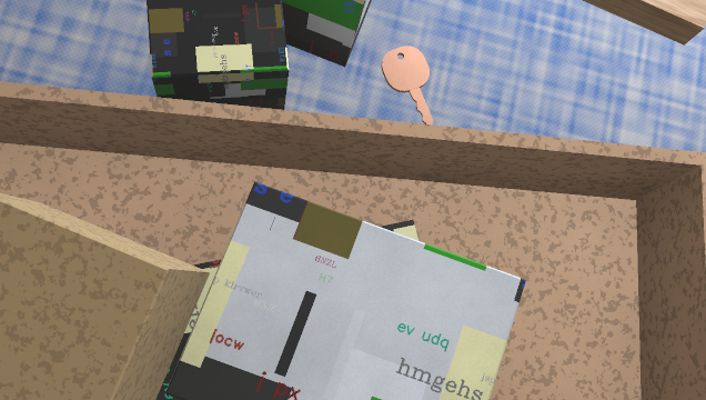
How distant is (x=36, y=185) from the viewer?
0.435 m

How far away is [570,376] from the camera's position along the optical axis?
444 millimetres

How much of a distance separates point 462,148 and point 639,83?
6.16 inches

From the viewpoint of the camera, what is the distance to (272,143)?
16.22 inches

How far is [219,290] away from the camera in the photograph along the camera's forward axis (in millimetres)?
364

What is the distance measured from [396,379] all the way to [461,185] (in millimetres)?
141

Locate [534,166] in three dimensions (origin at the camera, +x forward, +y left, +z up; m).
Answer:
(0.421, -0.091, 0.017)

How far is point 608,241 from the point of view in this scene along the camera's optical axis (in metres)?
0.464

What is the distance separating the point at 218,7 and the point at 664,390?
289 mm

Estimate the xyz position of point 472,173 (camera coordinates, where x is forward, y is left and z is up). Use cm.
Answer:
(44.1, -6.2, 1.4)

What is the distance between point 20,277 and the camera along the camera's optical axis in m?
0.323

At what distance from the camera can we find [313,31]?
17.51 inches

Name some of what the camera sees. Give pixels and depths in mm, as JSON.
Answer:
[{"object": "key", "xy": [407, 76], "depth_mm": 474}, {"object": "box", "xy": [54, 313], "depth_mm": 320}]

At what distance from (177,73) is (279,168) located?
0.280ft

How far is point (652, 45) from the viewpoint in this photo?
501 mm
